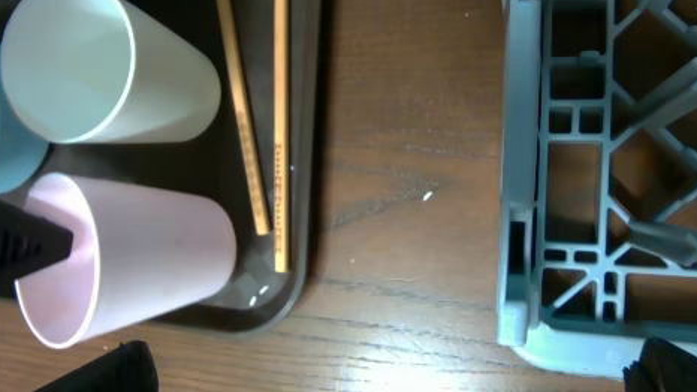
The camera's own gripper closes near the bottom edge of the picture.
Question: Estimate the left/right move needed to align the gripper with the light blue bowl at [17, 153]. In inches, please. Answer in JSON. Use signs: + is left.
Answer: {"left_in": 9.1}

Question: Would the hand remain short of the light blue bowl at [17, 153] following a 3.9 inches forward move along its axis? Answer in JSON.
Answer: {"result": true}

